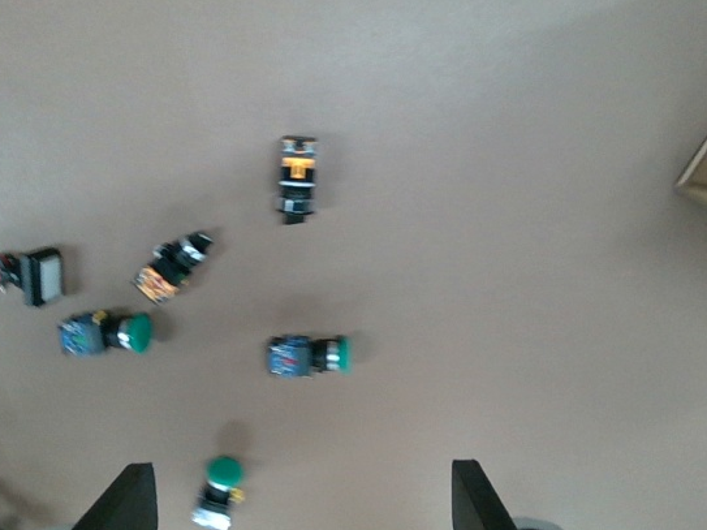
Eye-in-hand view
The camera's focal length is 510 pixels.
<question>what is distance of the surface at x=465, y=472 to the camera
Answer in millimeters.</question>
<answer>146 millimeters</answer>
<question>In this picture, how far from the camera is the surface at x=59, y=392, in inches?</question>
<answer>20.1 inches</answer>
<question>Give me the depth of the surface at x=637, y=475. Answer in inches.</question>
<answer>23.0 inches</answer>
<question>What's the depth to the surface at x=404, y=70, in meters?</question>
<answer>0.445 meters</answer>
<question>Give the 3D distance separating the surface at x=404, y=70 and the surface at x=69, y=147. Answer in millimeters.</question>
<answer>304 millimeters</answer>
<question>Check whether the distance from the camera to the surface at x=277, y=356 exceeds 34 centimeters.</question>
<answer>yep</answer>
